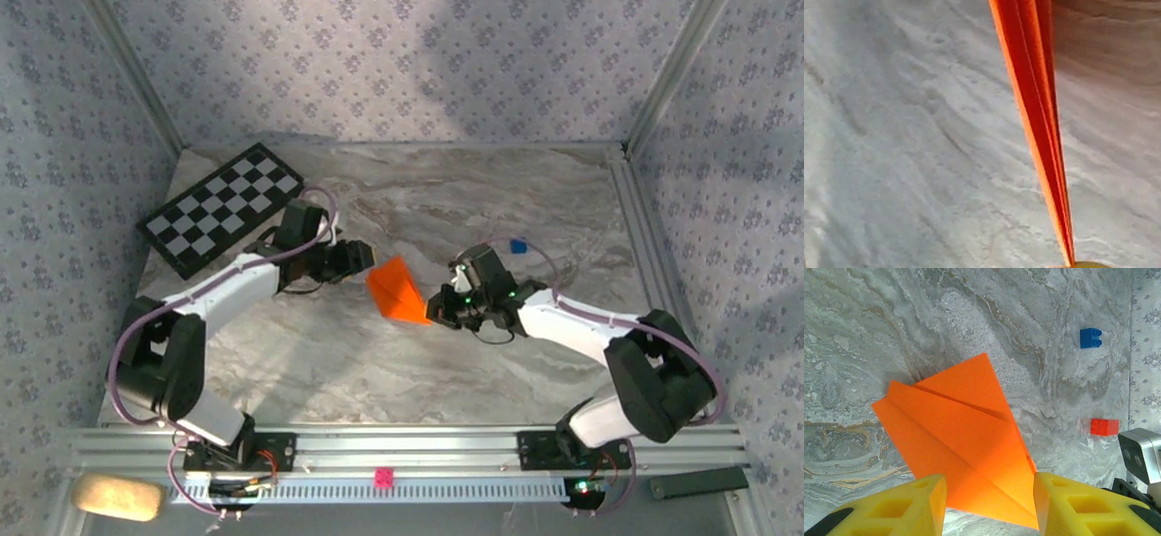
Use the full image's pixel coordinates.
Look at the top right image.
Operator: Distance of the spot at pixel (1131, 242) from the lens, in mm? Just the number.
Robot: 164
Operator: Between the spot at pixel (1126, 141) and the spot at pixel (838, 7), how far is it, in mm? Just the number.
Robot: 196
Operator: Order the spot at pixel (899, 195) and the spot at pixel (1126, 141) by distance to the camera: which is closest?
Robot: spot at pixel (1126, 141)
